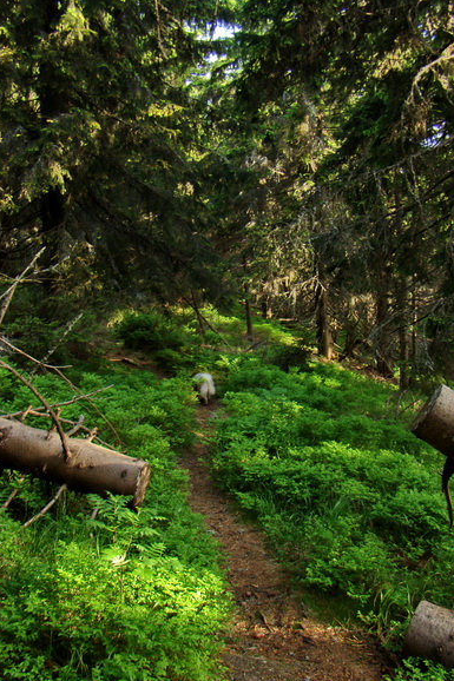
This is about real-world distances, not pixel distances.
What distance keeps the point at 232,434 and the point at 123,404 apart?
1692mm

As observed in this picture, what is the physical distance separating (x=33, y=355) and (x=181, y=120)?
17.7 ft

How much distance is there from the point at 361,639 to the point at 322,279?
768 cm

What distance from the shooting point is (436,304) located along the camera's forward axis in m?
6.46

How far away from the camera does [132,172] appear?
10373mm

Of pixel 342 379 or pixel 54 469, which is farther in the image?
pixel 342 379

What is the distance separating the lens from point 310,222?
8365 mm

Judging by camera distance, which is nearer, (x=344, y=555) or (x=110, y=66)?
(x=344, y=555)

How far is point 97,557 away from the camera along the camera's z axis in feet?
10.8

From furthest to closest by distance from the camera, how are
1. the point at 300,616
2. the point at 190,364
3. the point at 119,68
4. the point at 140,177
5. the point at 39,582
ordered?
the point at 190,364 → the point at 140,177 → the point at 119,68 → the point at 300,616 → the point at 39,582

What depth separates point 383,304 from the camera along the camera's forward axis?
32.2 ft

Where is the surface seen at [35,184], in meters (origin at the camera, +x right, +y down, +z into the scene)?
(-2.99, -2.45, 7.58)

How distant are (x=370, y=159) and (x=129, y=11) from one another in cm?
541

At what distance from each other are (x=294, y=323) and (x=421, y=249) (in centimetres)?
1293

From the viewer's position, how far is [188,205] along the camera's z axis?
10.7 metres

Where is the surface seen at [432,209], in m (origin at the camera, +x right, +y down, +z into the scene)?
(3.18, -2.04, 7.46)

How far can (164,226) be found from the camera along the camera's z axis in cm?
1023

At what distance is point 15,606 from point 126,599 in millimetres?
614

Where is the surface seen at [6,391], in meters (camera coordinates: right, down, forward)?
(-2.95, 0.69, 6.48)

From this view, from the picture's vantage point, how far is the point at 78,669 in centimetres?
260

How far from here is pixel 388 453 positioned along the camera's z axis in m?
6.47

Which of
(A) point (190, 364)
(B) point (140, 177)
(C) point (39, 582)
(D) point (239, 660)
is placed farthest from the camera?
(A) point (190, 364)
